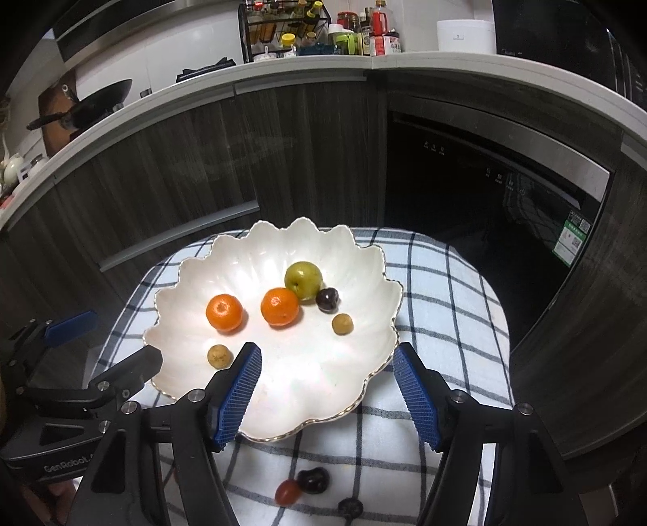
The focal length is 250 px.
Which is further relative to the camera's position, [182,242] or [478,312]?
[182,242]

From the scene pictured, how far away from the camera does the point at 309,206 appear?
0.747 metres

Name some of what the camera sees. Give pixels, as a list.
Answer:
- dark fruit [350, 507]

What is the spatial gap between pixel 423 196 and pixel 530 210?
32.0 centimetres

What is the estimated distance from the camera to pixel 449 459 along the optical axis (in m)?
0.048

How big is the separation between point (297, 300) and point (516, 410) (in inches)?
9.58

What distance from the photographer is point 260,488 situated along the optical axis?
0.531ft

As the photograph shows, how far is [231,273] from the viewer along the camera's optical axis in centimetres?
33.3

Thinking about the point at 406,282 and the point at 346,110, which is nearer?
the point at 406,282

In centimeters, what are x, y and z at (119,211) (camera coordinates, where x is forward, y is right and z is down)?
(49.8, -57.9, -18.8)

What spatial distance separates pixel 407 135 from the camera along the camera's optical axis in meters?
0.542

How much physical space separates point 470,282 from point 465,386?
0.522ft

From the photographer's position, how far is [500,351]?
23.4 centimetres

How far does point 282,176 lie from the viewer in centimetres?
64.8

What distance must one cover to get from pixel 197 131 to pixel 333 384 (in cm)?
61.9

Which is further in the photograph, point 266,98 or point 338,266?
point 266,98

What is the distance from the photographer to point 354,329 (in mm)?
274

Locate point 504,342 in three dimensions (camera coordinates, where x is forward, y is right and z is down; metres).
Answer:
(0.243, 0.219, 0.079)
